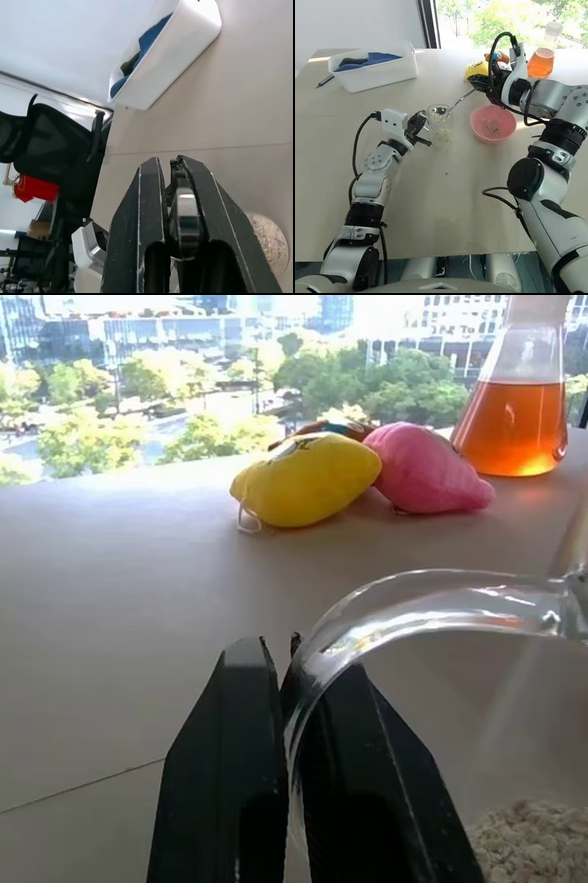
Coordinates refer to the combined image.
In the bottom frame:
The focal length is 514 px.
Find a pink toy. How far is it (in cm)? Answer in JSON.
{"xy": [424, 469], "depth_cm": 34.9}
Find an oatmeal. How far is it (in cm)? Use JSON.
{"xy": [560, 863], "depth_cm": 11.9}
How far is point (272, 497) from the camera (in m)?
0.349
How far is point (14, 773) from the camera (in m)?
0.172
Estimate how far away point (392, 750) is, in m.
0.067
